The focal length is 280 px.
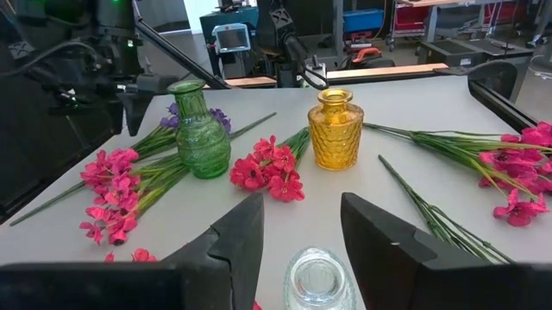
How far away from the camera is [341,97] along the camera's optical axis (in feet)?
1.16

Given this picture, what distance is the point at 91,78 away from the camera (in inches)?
14.60

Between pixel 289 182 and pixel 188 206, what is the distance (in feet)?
0.44

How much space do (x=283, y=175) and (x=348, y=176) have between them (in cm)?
8.9

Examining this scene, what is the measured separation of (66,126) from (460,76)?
8.844 ft

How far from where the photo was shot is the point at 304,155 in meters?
0.43

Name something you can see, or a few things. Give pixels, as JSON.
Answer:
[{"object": "clear vase", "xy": [318, 280]}]

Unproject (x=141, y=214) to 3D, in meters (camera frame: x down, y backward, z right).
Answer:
(0.075, -0.357, -0.174)

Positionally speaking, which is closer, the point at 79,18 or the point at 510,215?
the point at 510,215

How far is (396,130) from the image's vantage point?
0.45 metres

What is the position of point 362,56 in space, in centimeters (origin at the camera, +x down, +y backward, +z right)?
(-61.2, -169.9, 52.3)

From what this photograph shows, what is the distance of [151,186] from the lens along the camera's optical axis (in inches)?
15.36

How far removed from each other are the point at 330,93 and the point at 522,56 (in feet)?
6.47

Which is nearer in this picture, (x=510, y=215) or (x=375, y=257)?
(x=375, y=257)

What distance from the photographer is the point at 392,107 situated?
1.729ft

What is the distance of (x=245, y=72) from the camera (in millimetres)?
2748

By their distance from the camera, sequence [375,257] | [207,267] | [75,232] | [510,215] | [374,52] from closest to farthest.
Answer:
[207,267], [375,257], [510,215], [75,232], [374,52]

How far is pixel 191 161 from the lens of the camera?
15.25 inches
